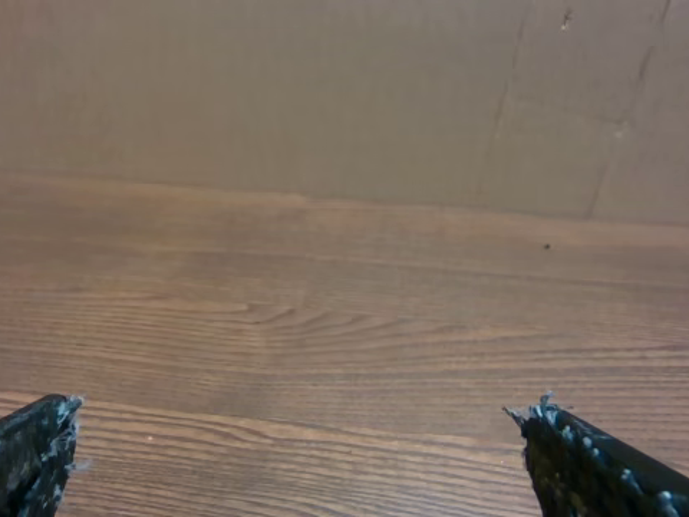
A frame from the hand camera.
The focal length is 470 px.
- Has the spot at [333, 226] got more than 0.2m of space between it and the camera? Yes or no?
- Yes
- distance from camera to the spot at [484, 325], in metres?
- The depth is 0.399m.
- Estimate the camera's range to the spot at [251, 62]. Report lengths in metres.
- 0.544m, roughly.
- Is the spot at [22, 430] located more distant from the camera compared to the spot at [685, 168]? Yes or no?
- No
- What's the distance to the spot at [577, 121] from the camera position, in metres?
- Its depth is about 0.570m.
